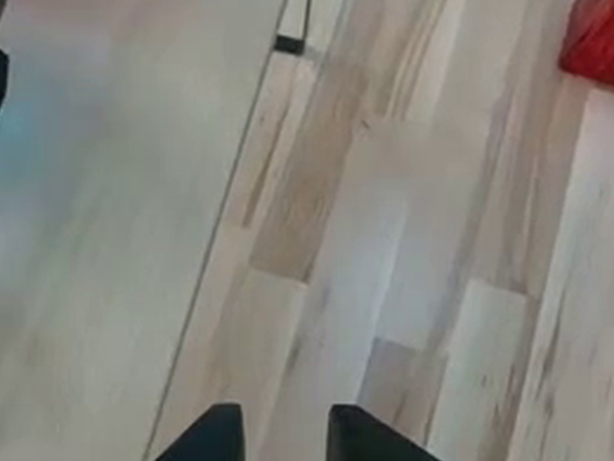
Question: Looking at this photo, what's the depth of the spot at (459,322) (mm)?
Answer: Estimated at 453 mm.

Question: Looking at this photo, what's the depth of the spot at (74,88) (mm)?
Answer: Estimated at 322 mm.

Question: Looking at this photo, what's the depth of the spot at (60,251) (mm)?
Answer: Estimated at 298 mm.

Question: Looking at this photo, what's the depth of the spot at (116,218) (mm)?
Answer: Estimated at 304 mm.

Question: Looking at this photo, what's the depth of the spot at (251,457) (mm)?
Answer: Estimated at 417 mm.

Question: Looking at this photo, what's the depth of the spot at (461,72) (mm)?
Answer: Estimated at 509 mm.

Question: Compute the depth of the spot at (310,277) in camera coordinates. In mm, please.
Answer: Somewhere near 455 mm.

